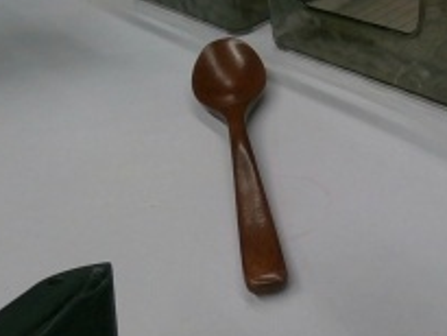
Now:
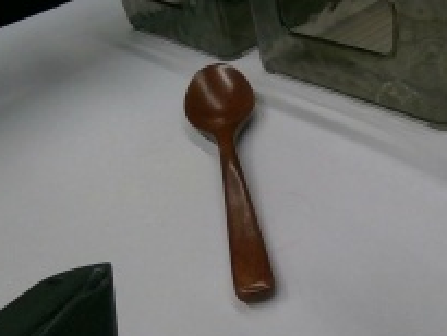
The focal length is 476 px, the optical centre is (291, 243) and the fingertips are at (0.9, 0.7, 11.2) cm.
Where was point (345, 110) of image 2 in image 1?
[362, 91]
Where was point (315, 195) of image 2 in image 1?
[329, 181]
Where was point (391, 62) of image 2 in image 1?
[414, 41]
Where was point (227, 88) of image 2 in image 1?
[238, 64]
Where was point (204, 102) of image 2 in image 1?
[213, 78]
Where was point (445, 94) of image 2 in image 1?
out of view
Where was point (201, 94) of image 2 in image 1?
[210, 70]
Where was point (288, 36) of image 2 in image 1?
[304, 10]
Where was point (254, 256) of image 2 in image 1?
[265, 245]
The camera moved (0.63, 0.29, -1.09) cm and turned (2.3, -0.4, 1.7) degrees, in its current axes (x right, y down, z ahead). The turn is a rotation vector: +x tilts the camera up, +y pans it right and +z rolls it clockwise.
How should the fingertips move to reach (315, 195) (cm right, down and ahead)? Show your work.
Same point in image 1: (329, 181)
Lens distortion: small
Corrected for the turn = (329, 181) rotated by (-2.3, 0.4, -1.7) degrees = (331, 199)
Parallax in x = 331 − 315 = 16 px
Pixels from centre = 331 − 291 = 40 px
Depth = (focal length × move right − pixels from centre × move ahead) / parallax = (476 × 0.63 − 40 × (-1.09)) / 16 = (299.88 − (-43.6)) / 16 = 343.48 / 16 = 21.5 cm
Right of the camera = (x − centre x) × depth / focal length = (315 − 291) × 21.5 / 476 = 1.1 cm
Down from the camera = (y − centre y) × depth / focal length = (195 − 243) × 21.5 / 476 = -2.2 cm
Offset = (right, down, depth) − fingertips = (1.1, -2.2, 21.5) − (0.9, 0.7, 11.2) = (0.2, -2.9, 10.3) cm
Between the fingers? no
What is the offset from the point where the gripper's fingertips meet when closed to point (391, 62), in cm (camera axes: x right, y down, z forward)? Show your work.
Same point in image 1: (414, 41)
Lens distortion: small
Corrected for the turn = (414, 41) rotated by (-2.3, 0.4, -1.7) degrees = (410, 59)
Parallax in x = 410 − 391 = 19 px
Pixels from centre = 410 − 291 = 119 px
Depth = (focal length × move right − pixels from centre × move ahead) / parallax = (476 × 0.63 − 119 × (-1.09)) / 19 = (299.88 − (-129.71)) / 19 = 429.59 / 19 = 22.6 cm
Right of the camera = (x − centre x) × depth / focal length = (391 − 291) × 22.6 / 476 = 4.7 cm
Down from the camera = (y − centre y) × depth / focal length = (62 − 243) × 22.6 / 476 = -8.6 cm
Offset = (right, down, depth) − fingertips = (4.7, -8.6, 22.6) − (0.9, 0.7, 11.2) = (3.8, -9.3, 11.4) cm
Between the fingers? no
